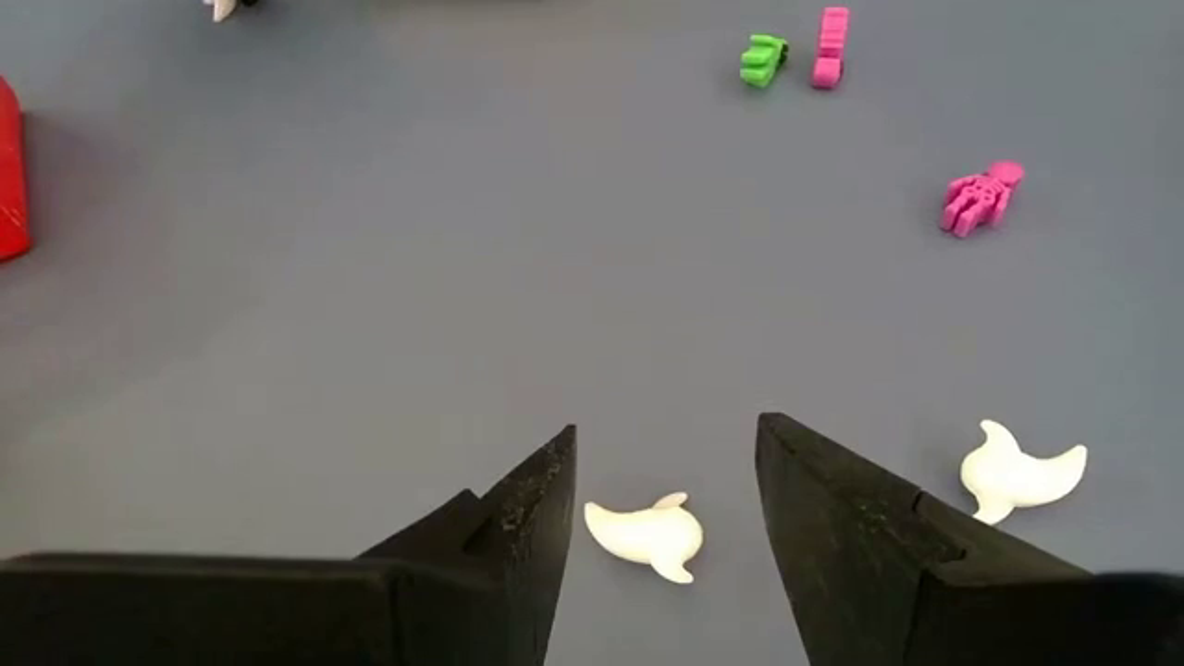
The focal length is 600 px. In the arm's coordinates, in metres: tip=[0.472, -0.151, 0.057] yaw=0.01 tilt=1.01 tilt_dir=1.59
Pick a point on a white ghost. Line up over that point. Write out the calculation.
White ghost: at (646, 537)
Where the gripper would land: (643, 538)
Offset right in the picture ≈ 0.000 m
Offset up in the picture ≈ 0.000 m
Picture right, in the arm's axes = (cos(yaw), sin(yaw)) = (cos(0.01), sin(0.01)) = (1.000, 0.010)
Picture up, in the arm's axes = (-sin(yaw), cos(yaw)) = (-0.010, 1.000)
Move = offset right * picture right + offset up * picture up = 0.000 * (1.000, 0.010) + 0.000 * (-0.010, 1.000) = (0.000, 0.000) m
Target = tip + move = (0.472, -0.151) + (0.000, 0.000) = (0.472, -0.151) m
Length of the move = sqrt(0.000^2 + 0.000^2) = 0.000 m
Lined up before the move (within 0.02 m)? 0.000 < 0.02, so yes
